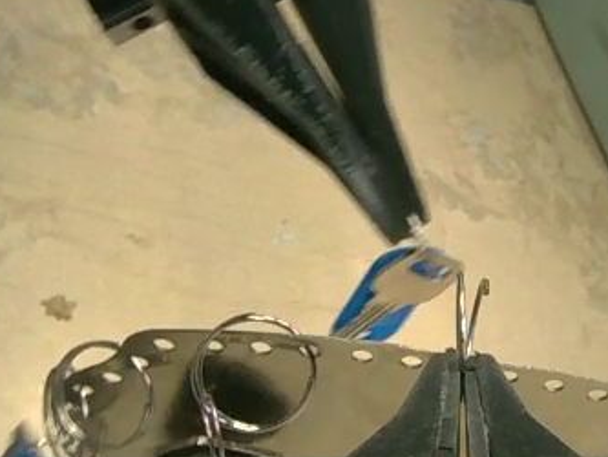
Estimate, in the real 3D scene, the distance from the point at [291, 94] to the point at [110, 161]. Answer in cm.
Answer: The distance is about 35.3 cm.
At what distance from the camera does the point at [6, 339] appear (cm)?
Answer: Around 42.7 cm.
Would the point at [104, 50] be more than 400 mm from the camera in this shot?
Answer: Yes.
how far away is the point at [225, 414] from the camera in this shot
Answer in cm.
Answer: It's 16.2 cm away.
